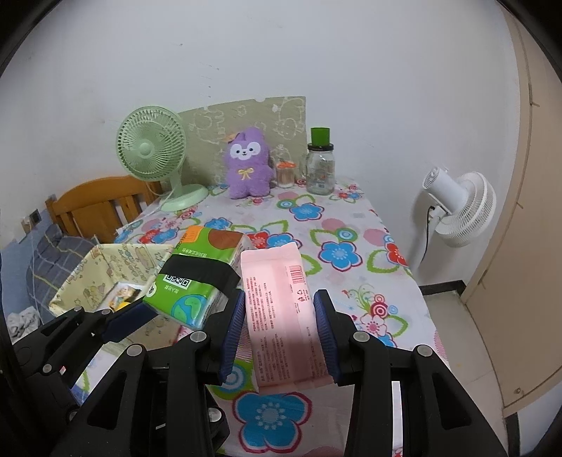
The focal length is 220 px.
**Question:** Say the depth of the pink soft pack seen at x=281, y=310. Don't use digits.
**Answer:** Twelve centimetres.

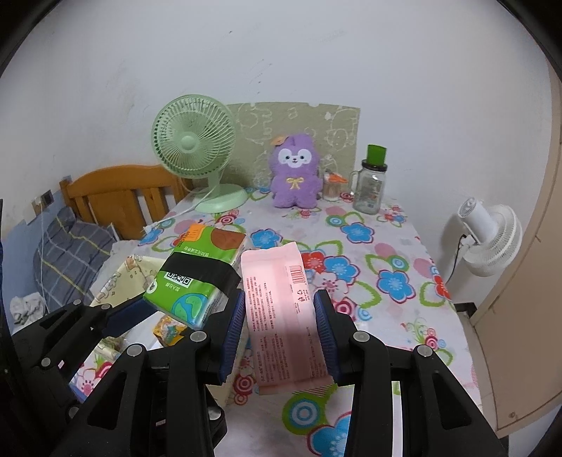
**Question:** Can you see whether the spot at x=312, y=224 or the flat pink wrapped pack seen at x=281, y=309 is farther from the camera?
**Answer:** The spot at x=312, y=224.

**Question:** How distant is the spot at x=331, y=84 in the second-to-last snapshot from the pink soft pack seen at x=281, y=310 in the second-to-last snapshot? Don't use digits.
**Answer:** Sixty-nine centimetres.

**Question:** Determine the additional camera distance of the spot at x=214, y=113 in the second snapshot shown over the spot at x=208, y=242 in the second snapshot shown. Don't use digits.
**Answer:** Twenty-six centimetres.

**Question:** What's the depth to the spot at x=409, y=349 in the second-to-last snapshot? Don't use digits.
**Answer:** Twenty-two centimetres.

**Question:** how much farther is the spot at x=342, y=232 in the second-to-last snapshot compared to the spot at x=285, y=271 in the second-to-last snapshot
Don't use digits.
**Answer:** Thirty-one centimetres.

